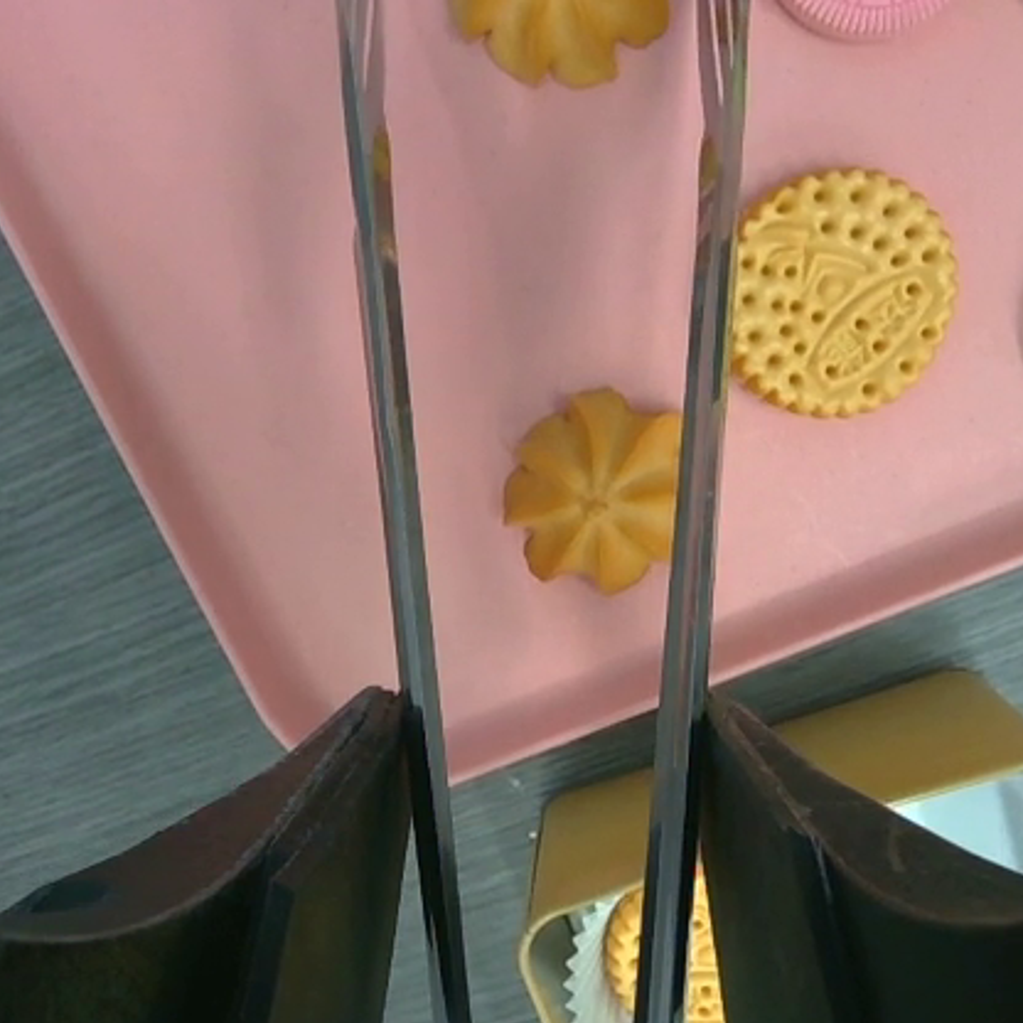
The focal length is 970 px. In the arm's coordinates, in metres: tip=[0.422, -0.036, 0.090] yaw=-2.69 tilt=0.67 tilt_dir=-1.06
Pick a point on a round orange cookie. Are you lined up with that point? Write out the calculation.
Round orange cookie: at (847, 271)
Where the gripper would land, going straight down: (570, 613)
Offset right in the picture ~ 0.055 m
Offset up in the picture ~ 0.072 m
Picture right, in the arm's axes = (cos(yaw), sin(yaw)) = (cos(-2.69), sin(-2.69)) = (-0.900, -0.436)
Picture up, in the arm's axes = (-sin(yaw), cos(yaw)) = (0.436, -0.900)
Move = offset right * picture right + offset up * picture up = 0.055 * (-0.900, -0.436) + 0.072 * (0.436, -0.900) = (-0.018, -0.089) m
Target = tip + move = (0.422, -0.036) + (-0.018, -0.089) = (0.404, -0.125) m
Length of the move = sqrt((-0.018)**2 + (-0.089)**2) = 0.091 m
Lined up (within 0.02 m)? 0.091 >= 0.02, so no
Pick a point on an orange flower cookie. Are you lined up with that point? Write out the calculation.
Orange flower cookie: at (588, 493)
Where the gripper would land, going straight down: (570, 613)
Offset right in the picture ~ 0.005 m
Offset up in the picture ~ 0.029 m
Picture right, in the arm's axes = (cos(yaw), sin(yaw)) = (cos(-2.69), sin(-2.69)) = (-0.900, -0.436)
Picture up, in the arm's axes = (-sin(yaw), cos(yaw)) = (0.436, -0.900)
Move = offset right * picture right + offset up * picture up = 0.005 * (-0.900, -0.436) + 0.029 * (0.436, -0.900) = (0.008, -0.028) m
Target = tip + move = (0.422, -0.036) + (0.008, -0.028) = (0.430, -0.064) m
Length of the move = sqrt(0.008**2 + (-0.028)**2) = 0.029 m
Lined up (within 0.02 m)? 0.029 >= 0.02, so no
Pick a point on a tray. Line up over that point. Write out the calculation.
Tray: at (153, 148)
Where the gripper would land, going straight down: (570, 613)
Offset right in the picture ~ -0.085 m
Offset up in the picture ~ 0.098 m
Picture right, in the arm's axes = (cos(yaw), sin(yaw)) = (cos(-2.69), sin(-2.69)) = (-0.900, -0.436)
Picture up, in the arm's axes = (-sin(yaw), cos(yaw)) = (0.436, -0.900)
Move = offset right * picture right + offset up * picture up = -0.085 * (-0.900, -0.436) + 0.098 * (0.436, -0.900) = (0.119, -0.051) m
Target = tip + move = (0.422, -0.036) + (0.119, -0.051) = (0.541, -0.087) m
Length of the move = sqrt(0.119**2 + (-0.051)**2) = 0.129 m
Lined up before moving (within 0.02 m)? 0.129 >= 0.02, so no
